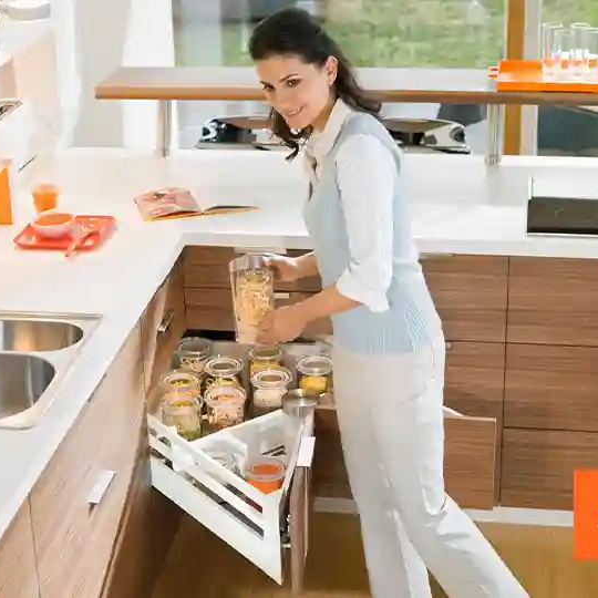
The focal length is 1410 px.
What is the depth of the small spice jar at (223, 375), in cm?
320.7
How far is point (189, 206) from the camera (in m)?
3.406
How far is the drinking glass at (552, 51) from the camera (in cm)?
350.4
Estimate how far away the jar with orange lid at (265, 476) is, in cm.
286.7
